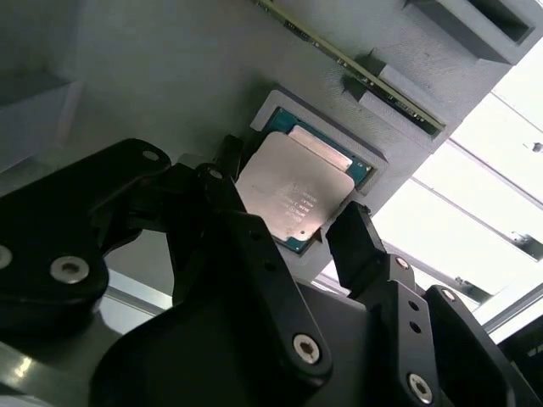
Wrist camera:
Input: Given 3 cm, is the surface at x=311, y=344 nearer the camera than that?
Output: No.
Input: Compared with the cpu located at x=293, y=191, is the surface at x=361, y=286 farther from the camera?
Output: No.
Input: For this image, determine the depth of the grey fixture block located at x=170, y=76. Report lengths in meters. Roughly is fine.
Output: The distance from the camera to the grey fixture block located at x=170, y=76 is 0.13 m.
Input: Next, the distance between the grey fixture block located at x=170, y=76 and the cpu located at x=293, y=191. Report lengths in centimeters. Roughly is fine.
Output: distance from the grey fixture block located at x=170, y=76 to the cpu located at x=293, y=191 is roughly 7 cm
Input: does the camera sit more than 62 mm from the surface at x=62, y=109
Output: Yes.
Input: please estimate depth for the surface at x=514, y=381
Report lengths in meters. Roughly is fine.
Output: The distance from the camera to the surface at x=514, y=381 is 0.08 m.
